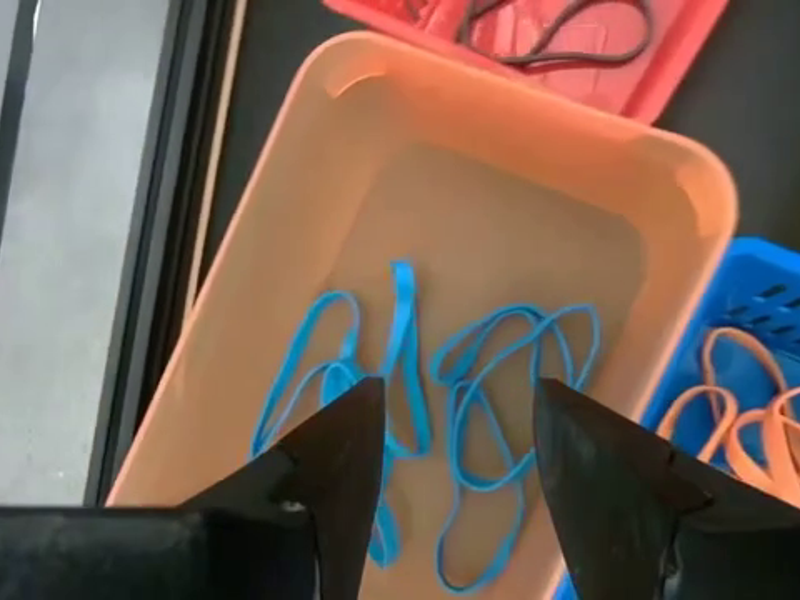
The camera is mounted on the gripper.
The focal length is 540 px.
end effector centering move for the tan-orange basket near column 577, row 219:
Right 1.9 in, up 0.7 in.
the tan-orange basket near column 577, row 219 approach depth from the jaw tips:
4.0 in.
